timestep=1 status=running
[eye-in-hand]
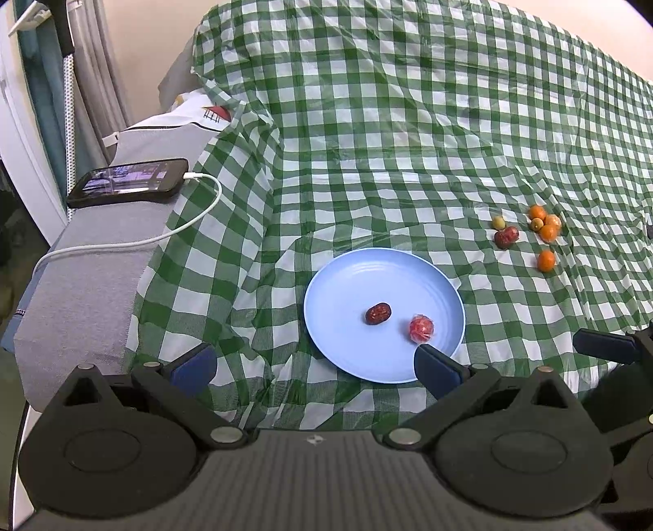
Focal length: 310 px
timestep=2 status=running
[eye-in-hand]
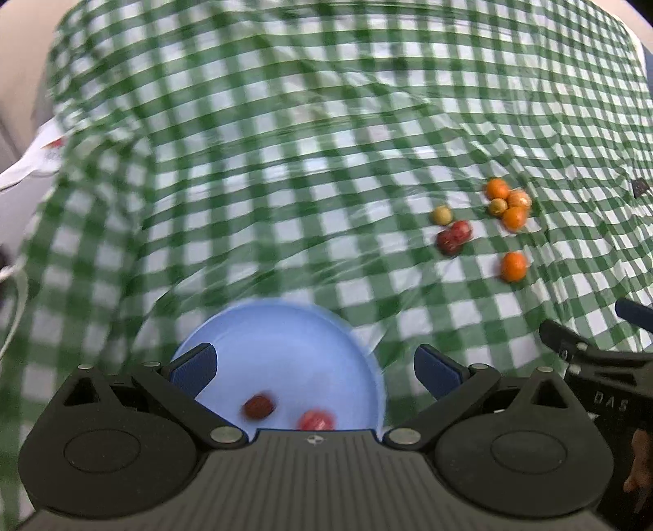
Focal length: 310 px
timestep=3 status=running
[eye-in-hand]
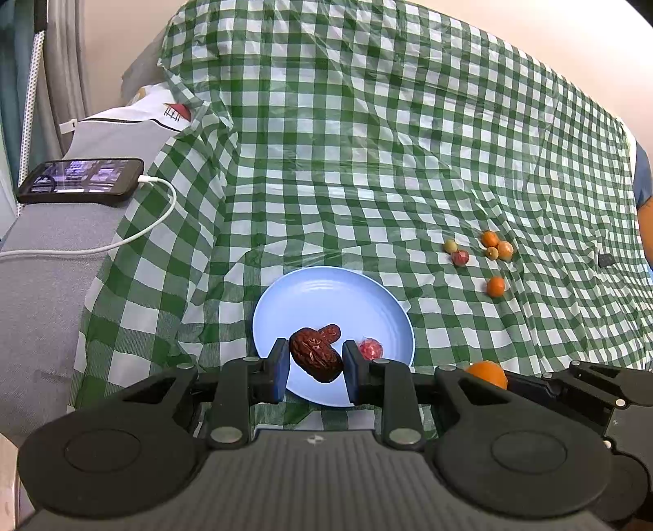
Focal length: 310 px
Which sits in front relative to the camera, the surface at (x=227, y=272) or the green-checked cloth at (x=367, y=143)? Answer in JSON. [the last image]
{"value": "surface at (x=227, y=272)"}

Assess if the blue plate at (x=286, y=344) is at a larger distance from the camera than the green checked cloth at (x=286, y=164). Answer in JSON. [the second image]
{"value": false}

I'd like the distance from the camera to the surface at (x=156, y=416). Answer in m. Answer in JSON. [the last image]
{"value_m": 0.061}

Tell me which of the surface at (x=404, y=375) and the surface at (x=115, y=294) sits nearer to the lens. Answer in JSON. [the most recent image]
{"value": "surface at (x=404, y=375)"}

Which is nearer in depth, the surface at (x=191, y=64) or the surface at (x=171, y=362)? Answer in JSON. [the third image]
{"value": "surface at (x=171, y=362)"}

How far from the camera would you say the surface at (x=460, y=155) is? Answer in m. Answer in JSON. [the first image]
{"value_m": 0.610}

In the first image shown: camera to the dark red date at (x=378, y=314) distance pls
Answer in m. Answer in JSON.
{"value_m": 0.359}

